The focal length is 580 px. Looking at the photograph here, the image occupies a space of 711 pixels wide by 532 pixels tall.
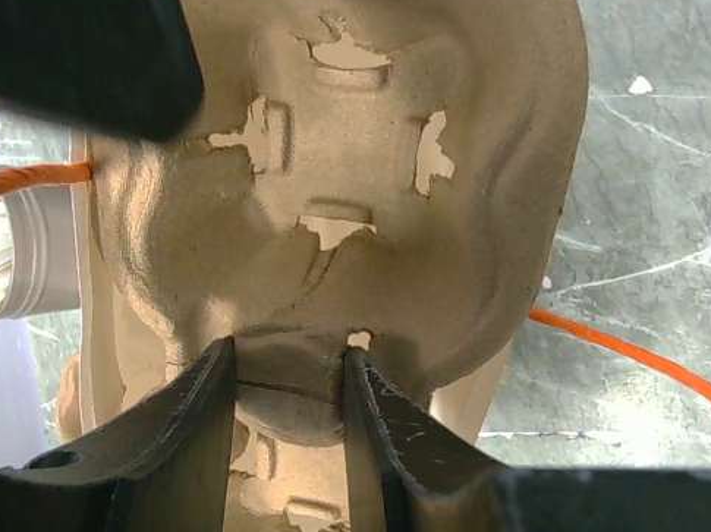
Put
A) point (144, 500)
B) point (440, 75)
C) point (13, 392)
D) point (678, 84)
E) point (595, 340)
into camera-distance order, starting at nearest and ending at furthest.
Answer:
point (144, 500), point (440, 75), point (678, 84), point (595, 340), point (13, 392)

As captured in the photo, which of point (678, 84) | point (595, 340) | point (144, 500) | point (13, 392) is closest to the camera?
point (144, 500)

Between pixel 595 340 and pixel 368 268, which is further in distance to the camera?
pixel 595 340

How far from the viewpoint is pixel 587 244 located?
30.8 centimetres

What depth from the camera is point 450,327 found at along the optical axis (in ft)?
0.429

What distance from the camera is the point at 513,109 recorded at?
112 mm

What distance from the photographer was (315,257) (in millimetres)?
154

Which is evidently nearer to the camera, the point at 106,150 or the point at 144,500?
the point at 144,500

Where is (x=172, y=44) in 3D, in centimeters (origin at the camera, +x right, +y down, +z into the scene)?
(-2.4, -2.8, 7.3)

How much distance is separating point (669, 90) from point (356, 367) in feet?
0.802

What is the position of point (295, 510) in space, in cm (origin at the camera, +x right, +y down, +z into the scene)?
(-2.1, 8.7, 19.9)

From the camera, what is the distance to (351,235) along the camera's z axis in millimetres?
160

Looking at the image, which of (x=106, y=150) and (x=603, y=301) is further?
(x=603, y=301)

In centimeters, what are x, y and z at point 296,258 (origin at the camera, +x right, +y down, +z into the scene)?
(-1.6, -0.2, 15.4)

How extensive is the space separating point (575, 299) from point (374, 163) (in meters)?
0.200

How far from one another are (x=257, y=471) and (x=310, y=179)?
10.4 cm

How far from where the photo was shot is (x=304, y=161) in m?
0.157

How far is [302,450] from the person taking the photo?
19.1cm

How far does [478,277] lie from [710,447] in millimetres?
233

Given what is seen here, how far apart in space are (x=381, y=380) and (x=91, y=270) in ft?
0.248

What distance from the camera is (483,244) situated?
121 millimetres

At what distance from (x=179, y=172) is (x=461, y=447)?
9.1 cm

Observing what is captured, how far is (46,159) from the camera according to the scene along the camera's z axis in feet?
1.903
